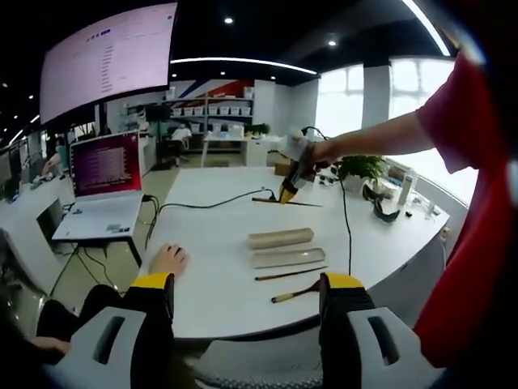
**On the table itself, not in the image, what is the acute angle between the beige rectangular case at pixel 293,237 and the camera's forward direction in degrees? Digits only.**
73

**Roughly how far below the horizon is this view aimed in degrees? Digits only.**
25

